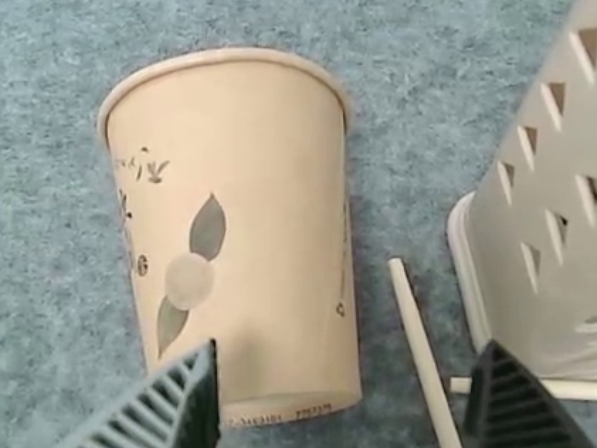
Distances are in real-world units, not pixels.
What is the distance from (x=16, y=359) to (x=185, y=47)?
5.23 inches

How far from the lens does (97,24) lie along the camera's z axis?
0.255m

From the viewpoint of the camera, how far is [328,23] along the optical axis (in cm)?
26.1

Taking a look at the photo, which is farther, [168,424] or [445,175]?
[445,175]

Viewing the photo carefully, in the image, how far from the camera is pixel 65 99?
24.4 centimetres

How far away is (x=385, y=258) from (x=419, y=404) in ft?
0.164

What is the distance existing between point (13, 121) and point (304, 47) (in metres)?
0.114

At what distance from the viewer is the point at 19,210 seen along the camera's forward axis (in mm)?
227

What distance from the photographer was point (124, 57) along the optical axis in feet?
0.829

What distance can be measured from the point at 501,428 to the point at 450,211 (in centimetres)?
14.2

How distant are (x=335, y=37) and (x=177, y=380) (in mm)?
175

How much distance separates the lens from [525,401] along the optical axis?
10.4 cm

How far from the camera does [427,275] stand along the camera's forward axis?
224 mm

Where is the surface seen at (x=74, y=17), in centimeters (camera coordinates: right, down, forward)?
(-8.8, -8.1, 25.5)

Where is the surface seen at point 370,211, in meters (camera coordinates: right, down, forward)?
(0.026, -0.004, 0.231)

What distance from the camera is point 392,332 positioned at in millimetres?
216

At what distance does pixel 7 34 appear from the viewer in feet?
0.822

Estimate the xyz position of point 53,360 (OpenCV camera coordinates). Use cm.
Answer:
(-8.1, 4.5, 20.9)

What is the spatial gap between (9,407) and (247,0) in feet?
0.576
